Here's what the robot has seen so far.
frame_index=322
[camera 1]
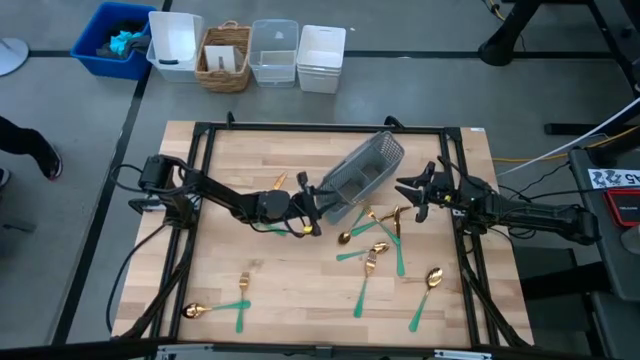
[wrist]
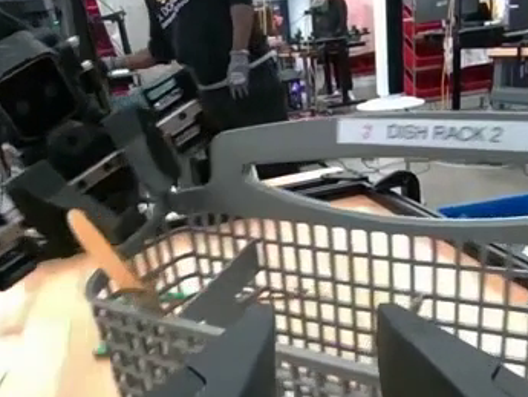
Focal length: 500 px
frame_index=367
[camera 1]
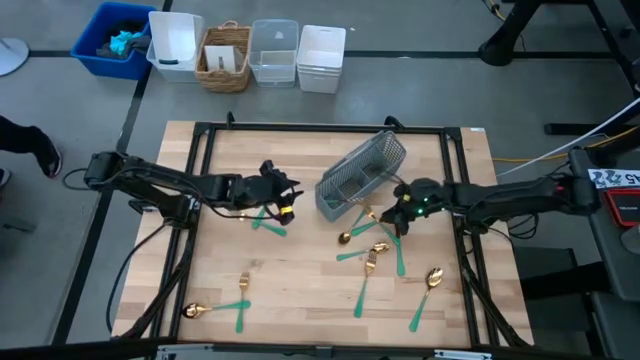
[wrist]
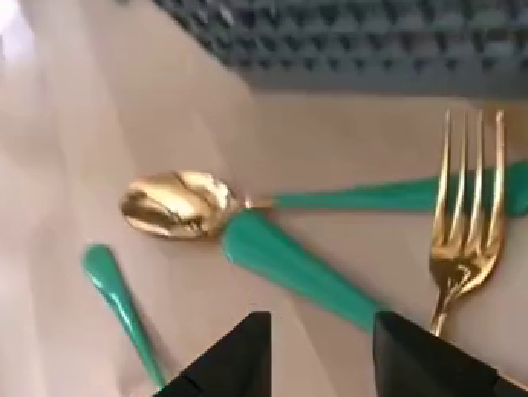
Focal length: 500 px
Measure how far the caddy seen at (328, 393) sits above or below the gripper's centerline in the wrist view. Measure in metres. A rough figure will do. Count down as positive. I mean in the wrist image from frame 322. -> 0.07
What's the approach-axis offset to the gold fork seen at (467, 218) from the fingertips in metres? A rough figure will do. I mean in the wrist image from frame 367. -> 0.05
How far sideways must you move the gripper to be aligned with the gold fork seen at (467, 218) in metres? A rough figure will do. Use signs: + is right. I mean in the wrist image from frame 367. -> 0.05
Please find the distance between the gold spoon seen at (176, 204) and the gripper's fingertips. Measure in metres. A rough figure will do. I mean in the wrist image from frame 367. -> 0.13
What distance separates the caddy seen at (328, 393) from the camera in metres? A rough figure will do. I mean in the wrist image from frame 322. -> 0.20
